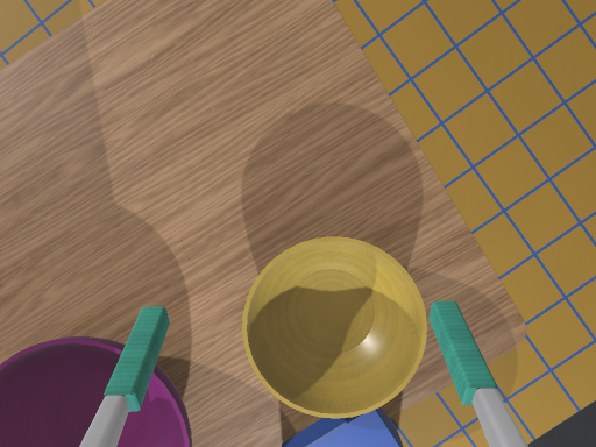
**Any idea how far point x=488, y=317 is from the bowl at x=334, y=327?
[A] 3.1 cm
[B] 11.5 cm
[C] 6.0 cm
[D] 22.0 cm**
B

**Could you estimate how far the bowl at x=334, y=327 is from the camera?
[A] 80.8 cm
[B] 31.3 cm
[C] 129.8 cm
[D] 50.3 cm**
B

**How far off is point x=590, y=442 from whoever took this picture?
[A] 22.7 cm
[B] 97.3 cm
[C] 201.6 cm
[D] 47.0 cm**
B

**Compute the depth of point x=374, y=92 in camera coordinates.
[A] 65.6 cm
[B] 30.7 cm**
B

